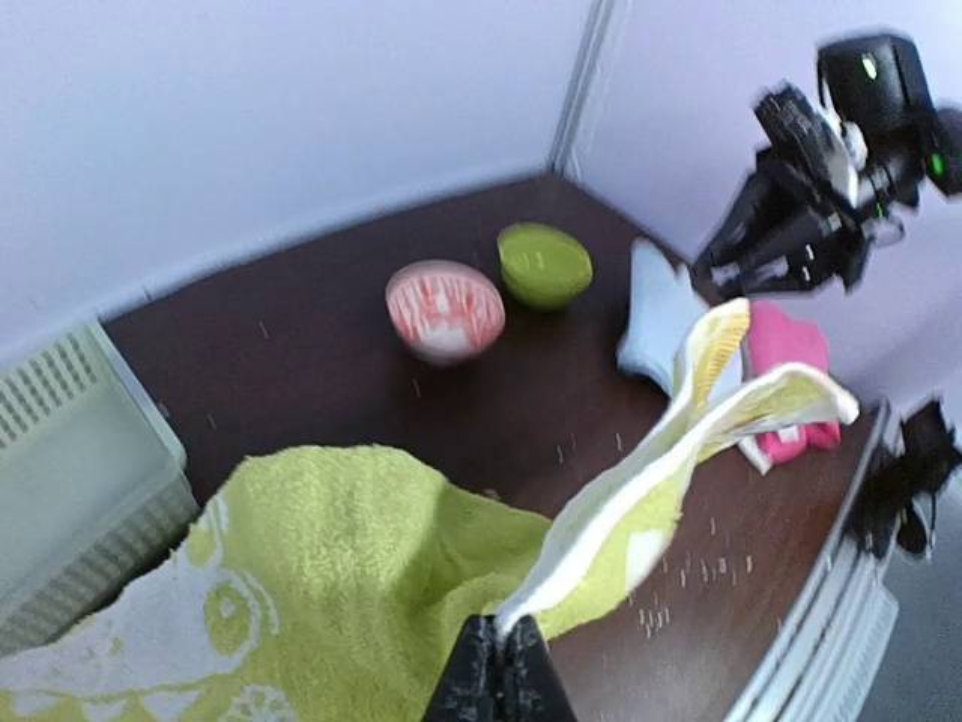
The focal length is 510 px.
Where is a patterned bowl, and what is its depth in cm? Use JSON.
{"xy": [445, 309], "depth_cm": 48.0}
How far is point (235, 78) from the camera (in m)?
0.449
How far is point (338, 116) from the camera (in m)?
0.584
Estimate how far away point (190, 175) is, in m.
0.486
